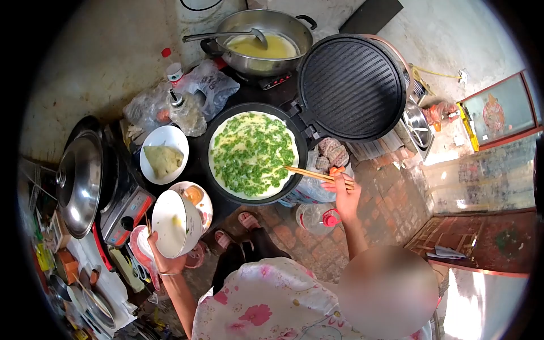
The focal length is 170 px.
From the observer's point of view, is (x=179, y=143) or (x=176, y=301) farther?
(x=179, y=143)

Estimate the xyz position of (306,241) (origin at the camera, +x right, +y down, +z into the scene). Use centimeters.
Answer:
(18.4, 51.1, 134.0)

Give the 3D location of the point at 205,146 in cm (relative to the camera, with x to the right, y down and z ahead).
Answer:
(-24.5, -9.8, 50.5)

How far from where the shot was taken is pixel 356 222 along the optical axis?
0.37 meters

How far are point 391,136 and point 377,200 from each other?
77.2 cm

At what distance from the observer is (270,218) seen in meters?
1.29

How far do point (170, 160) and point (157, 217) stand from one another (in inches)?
9.27

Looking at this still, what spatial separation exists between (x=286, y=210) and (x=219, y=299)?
1032 mm

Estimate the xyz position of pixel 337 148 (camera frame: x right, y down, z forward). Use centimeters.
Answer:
(22.6, -12.5, 70.6)

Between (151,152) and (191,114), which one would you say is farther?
(151,152)

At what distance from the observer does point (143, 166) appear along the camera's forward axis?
455 mm

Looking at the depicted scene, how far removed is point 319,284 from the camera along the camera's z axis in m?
0.24

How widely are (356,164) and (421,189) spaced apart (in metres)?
1.32

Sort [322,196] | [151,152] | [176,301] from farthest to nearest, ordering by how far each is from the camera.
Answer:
[322,196], [151,152], [176,301]

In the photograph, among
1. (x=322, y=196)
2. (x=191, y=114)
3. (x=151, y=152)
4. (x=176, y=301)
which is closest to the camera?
(x=176, y=301)

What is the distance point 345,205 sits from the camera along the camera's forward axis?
37.8 centimetres

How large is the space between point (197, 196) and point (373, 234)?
165.9 cm

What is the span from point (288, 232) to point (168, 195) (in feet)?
3.59

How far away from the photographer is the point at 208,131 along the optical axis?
0.50 metres

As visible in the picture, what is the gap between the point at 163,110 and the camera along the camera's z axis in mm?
458

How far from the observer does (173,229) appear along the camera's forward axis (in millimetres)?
343

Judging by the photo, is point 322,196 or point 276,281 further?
point 322,196

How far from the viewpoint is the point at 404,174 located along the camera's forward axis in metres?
1.82
